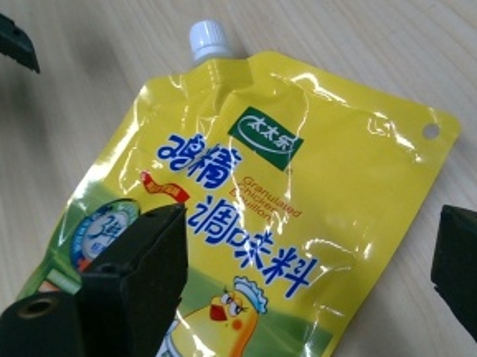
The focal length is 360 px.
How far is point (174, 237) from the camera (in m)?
0.086
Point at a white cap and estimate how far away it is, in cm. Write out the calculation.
Location: (210, 40)
Edge pixels: (191, 43), (225, 37)
Apparent size = √((225 − 191)² + (43 − 37)²) = 35 px
True size ≈ 1.8 cm
Depth = focal length × true size / apparent size = 360 × 1.8 / 35 = 18.5 cm
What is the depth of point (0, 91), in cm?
24.9
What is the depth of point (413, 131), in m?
0.159
